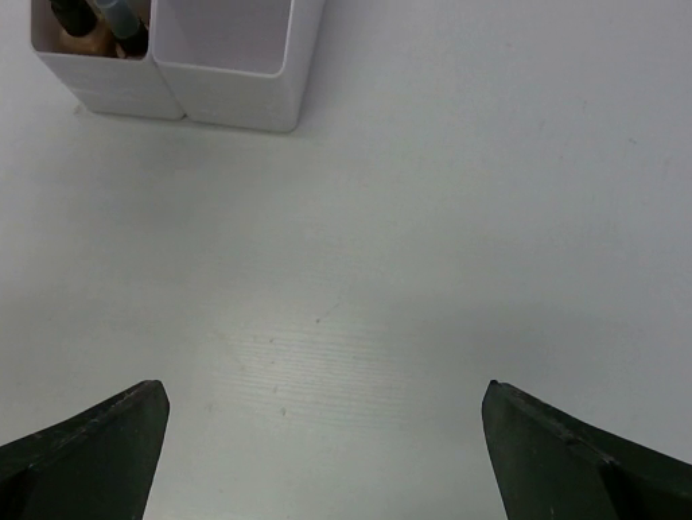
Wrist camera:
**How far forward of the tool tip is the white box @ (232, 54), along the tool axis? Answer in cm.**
About 33.4 centimetres, forward only.

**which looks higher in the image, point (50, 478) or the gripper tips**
The gripper tips are higher in the image.

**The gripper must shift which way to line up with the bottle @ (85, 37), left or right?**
My answer: left.

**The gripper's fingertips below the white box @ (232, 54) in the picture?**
Yes.

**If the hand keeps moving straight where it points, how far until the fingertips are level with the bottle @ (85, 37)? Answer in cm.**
Close to 31.6 centimetres.

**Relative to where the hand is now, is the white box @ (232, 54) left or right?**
Going by the photo, left.

